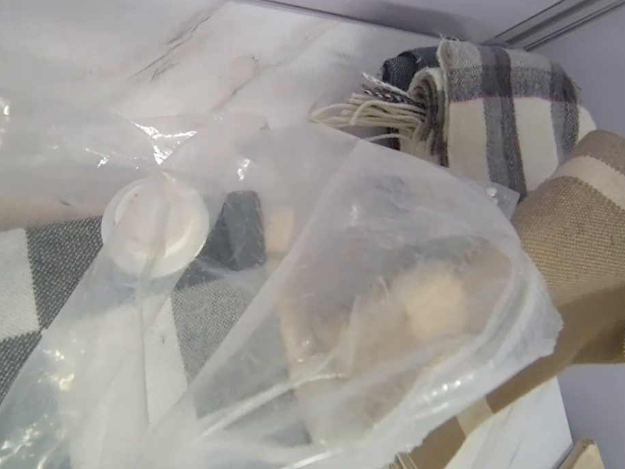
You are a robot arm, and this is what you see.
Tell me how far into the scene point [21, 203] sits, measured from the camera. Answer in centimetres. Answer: 24.2 centimetres
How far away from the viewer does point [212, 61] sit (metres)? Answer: 0.365 metres
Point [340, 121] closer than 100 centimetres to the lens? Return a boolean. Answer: true
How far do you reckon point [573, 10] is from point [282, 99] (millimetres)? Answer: 407 millimetres
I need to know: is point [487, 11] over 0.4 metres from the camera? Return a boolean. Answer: true
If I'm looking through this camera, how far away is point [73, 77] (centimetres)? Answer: 28.0 centimetres
